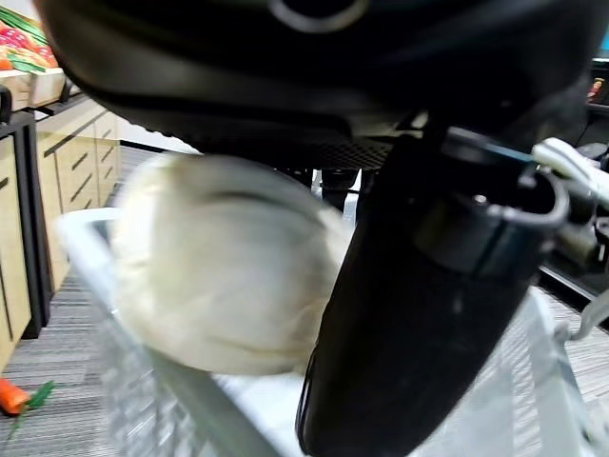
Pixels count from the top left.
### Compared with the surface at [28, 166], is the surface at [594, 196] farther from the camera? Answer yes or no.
No

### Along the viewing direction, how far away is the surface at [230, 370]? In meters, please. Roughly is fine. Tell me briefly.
Roughly 0.09 meters from the viewpoint.

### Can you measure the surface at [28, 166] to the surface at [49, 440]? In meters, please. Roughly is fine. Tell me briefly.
Just about 0.60 meters.

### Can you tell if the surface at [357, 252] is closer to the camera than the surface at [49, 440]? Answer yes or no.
Yes

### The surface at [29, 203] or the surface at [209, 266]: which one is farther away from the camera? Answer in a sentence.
The surface at [29, 203] is further away.

